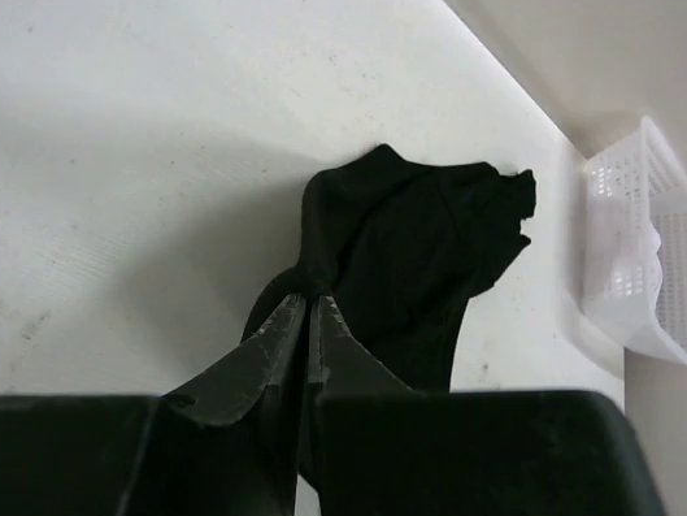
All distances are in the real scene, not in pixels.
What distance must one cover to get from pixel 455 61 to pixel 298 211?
342 mm

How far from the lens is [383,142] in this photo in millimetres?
517

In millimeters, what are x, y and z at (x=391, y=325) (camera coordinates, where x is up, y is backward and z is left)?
(-62, -468, -44)

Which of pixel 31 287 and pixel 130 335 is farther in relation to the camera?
pixel 130 335

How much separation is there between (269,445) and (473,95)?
660mm

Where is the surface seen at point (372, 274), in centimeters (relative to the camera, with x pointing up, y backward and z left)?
(-1.5, -46.4, -2.6)

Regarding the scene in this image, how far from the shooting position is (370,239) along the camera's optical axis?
1.539 ft

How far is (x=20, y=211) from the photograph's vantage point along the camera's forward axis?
289 mm

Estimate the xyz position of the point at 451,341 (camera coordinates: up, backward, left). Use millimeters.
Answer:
(-85, -526, -110)

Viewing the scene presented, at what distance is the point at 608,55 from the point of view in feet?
2.310

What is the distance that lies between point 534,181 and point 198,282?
0.501 metres

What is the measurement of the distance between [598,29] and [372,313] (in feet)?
1.694

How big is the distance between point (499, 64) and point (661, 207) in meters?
0.446

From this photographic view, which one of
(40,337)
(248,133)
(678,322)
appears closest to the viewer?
(40,337)

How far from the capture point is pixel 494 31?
2.294 ft

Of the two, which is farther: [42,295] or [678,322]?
[678,322]

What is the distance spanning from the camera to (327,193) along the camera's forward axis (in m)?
0.446

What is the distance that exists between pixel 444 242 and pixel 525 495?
0.522 meters

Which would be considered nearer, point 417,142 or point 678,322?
point 417,142

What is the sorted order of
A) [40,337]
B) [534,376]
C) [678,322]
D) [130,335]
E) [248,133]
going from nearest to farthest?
[40,337] → [130,335] → [248,133] → [534,376] → [678,322]

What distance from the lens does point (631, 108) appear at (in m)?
0.783

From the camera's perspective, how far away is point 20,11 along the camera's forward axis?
306mm

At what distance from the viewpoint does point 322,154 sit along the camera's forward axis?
0.459 meters
